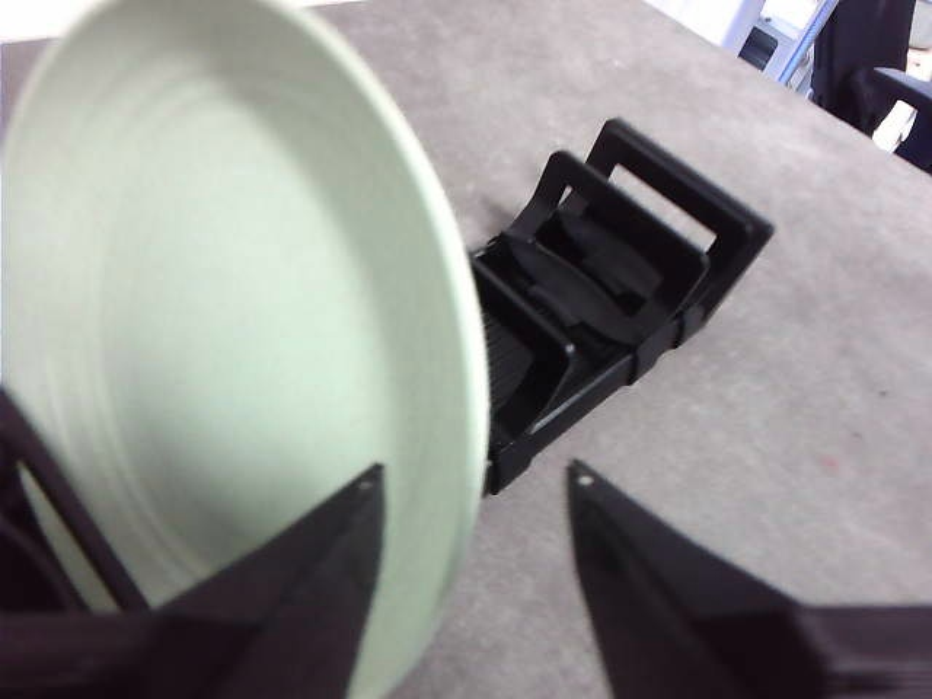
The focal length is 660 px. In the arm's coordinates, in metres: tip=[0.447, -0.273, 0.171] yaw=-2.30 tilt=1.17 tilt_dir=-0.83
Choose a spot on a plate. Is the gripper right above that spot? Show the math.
Plate: pixel (243, 321)
Going straight down, the gripper lands at: (471, 498)
Offset right in the image ≈ -0.063 m
Offset up in the image ≈ 0.069 m
Image right, in the arm's axes = (cos(yaw), sin(yaw)) = (cos(-2.30), sin(-2.30)) = (-0.666, -0.746)
Image up, in the arm's axes = (-sin(yaw), cos(yaw)) = (0.746, -0.666)
Move = offset right * image right + offset up * image up = -0.063 * (-0.666, -0.746) + 0.069 * (0.746, -0.666) = (0.093, 0.001) m
Goal = tip + move = (0.447, -0.273) + (0.093, 0.001) = (0.540, -0.272) m
Distance to move = sqrt(0.093^2 + 0.001^2) = 0.093 m
Lined up (within 0.02 m)? 0.093 >= 0.02, so no
